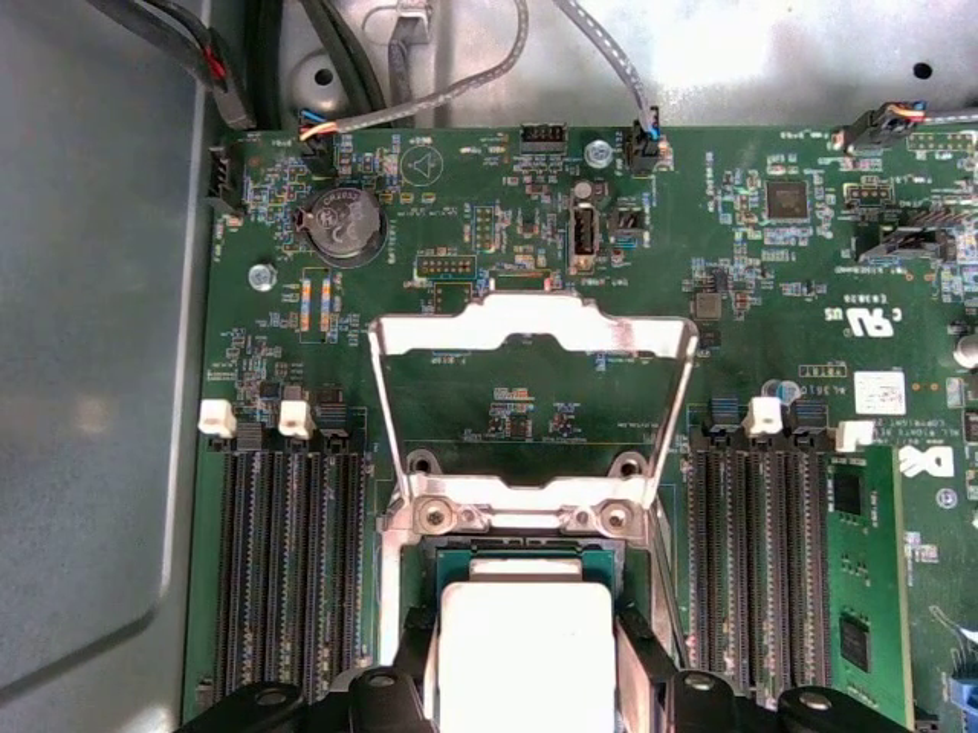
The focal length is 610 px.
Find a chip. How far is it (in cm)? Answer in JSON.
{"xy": [786, 194], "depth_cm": 16.7}
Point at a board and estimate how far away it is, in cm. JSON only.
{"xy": [744, 232], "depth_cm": 16.6}
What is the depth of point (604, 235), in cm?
16.7
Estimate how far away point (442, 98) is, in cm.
15.3
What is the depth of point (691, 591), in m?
0.155
